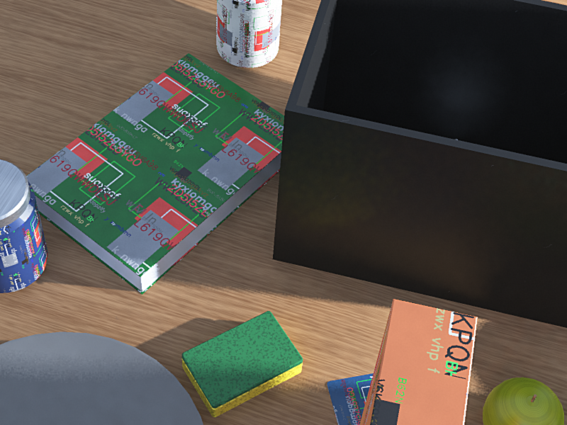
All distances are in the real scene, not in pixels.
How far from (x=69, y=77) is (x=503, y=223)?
0.532 metres

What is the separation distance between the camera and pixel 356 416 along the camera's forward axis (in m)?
0.913

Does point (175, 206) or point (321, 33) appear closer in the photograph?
point (321, 33)

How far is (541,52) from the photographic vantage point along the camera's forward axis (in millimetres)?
972

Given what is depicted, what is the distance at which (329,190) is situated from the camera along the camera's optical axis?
904mm

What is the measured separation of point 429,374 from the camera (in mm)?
617

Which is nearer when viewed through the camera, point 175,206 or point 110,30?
point 175,206

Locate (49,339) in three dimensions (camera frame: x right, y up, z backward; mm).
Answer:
(-212, -115, -920)

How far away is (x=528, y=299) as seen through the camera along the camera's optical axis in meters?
0.961

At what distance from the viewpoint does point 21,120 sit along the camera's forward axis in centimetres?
110.3

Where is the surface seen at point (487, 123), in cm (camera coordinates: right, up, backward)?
(21.4, 9.3, -106.4)

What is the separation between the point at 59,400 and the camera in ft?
2.964

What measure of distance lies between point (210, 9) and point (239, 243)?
346mm

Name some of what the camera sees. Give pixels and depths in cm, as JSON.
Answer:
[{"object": "sponge", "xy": [242, 363], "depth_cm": 91.2}]

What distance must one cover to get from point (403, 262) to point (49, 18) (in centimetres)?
53.4

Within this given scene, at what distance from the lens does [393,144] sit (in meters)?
0.836

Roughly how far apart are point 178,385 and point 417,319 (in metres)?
0.325

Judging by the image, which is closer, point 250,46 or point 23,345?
point 23,345
